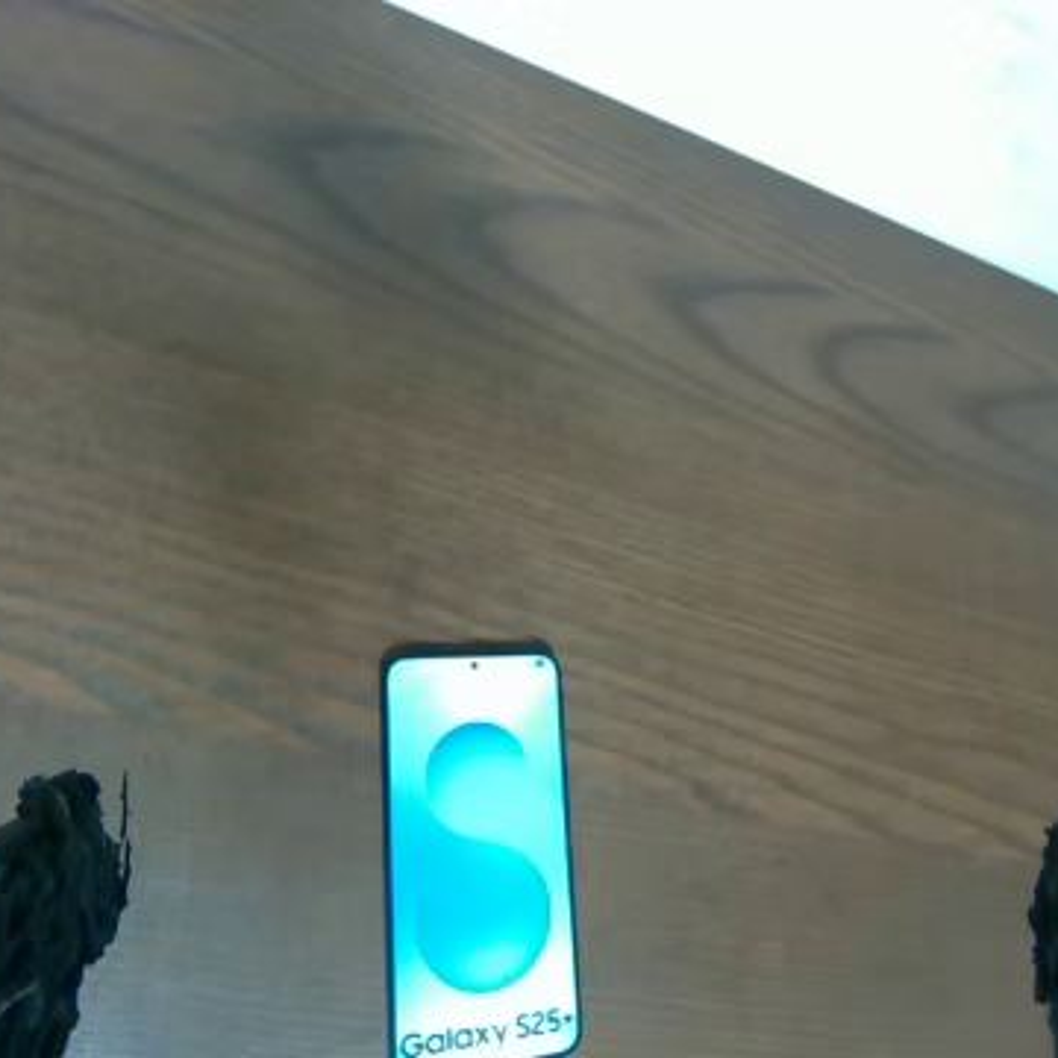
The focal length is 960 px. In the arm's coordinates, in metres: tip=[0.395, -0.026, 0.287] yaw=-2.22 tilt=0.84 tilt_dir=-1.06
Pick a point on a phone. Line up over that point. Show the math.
Phone: pixel (474, 777)
Where the gripper would land: (250, 832)
Error right in the picture ~ 0.082 m
Error up in the picture ~ 0.021 m
Picture right, in the arm's axes = (cos(yaw), sin(yaw)) = (cos(-2.22), sin(-2.22)) = (-0.605, -0.797)
Picture up, in the arm's axes = (-sin(yaw), cos(yaw)) = (0.797, -0.605)
Move = error right * picture right + error up * picture up = 0.082 * (-0.605, -0.797) + 0.021 * (0.797, -0.605) = (-0.033, -0.078) m
Goal = tip + move = (0.395, -0.026) + (-0.033, -0.078) = (0.362, -0.104) m
Length of the move = sqrt((-0.033)**2 + (-0.078)**2) = 0.085 m
Lined up before moving (within 0.02 m)? 0.085 >= 0.02, so no
